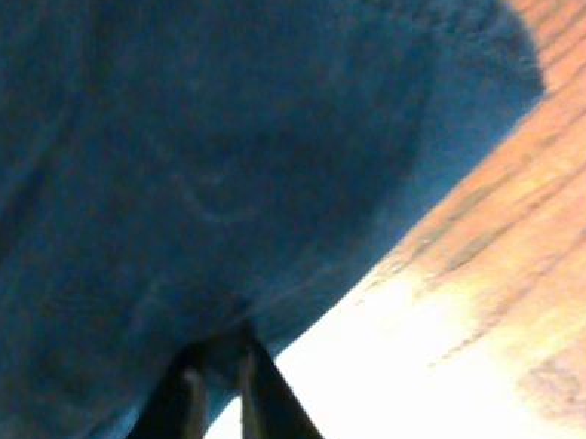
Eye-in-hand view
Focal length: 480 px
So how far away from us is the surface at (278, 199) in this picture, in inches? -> Around 4.3 inches.
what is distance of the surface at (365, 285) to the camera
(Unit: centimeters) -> The depth is 11.8 centimeters.
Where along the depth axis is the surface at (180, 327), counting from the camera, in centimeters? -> Looks like 11.2 centimeters.
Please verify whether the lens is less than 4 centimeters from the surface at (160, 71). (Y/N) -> N
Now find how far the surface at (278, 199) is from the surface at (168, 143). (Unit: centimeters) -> Approximately 2.8 centimeters.
